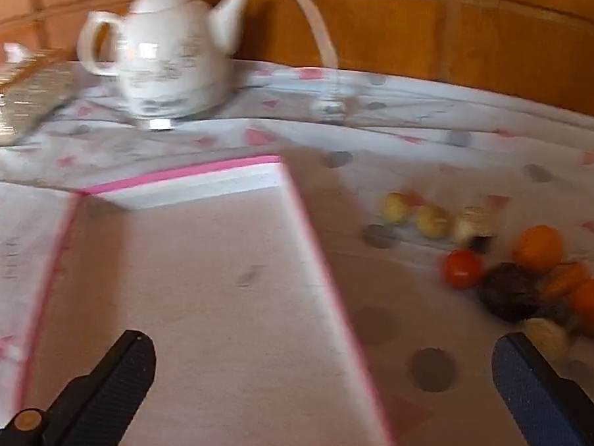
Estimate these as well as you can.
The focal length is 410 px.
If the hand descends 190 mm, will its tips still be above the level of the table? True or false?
False.
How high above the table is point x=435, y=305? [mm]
0 mm.
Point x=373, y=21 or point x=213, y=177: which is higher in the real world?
Point x=373, y=21.
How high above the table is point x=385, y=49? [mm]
58 mm.
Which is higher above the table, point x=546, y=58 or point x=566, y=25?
Point x=566, y=25.
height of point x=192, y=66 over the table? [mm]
68 mm.
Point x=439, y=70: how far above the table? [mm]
37 mm.
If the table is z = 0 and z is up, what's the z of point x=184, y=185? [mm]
16 mm.
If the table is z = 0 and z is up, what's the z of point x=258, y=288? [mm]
0 mm.
